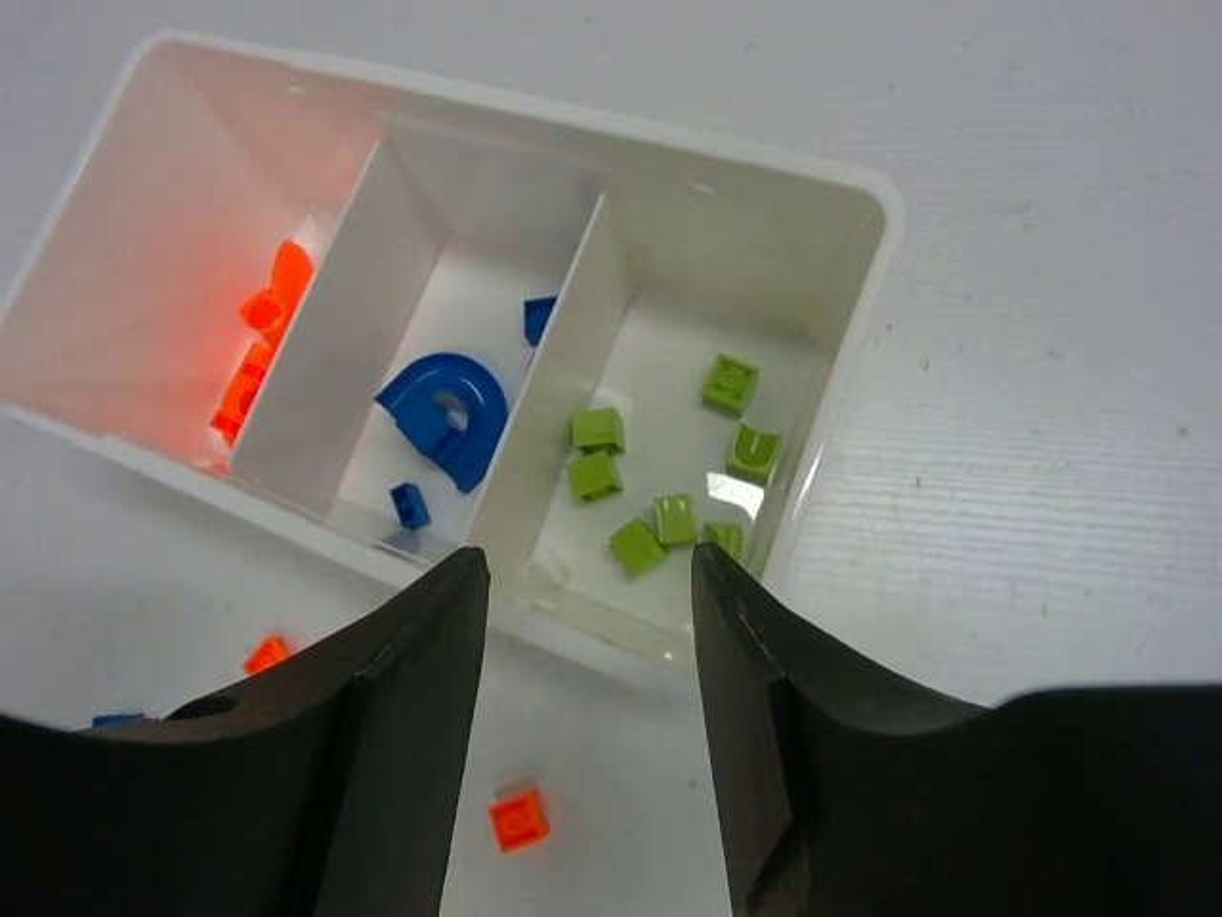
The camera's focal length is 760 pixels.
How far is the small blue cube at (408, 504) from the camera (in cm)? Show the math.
Actual span ≈ 1.8 cm
Edge pixels: (401, 483), (418, 528)
Span in the image = sqrt((418 - 401)^2 + (528 - 483)^2) = 48 px
Depth = focal length * actual span / span in the image = 760 * 1.8 / 48 = 28.5 cm
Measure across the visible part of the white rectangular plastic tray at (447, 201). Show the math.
Actual span ≈ 14.4 cm
Edge pixels: (365, 572), (503, 93)
Span in the image = sqrt((503 - 365)^2 + (572 - 93)^2) = 498 px
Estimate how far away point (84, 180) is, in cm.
25.3
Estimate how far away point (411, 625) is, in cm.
10.1
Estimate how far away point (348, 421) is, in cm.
29.5
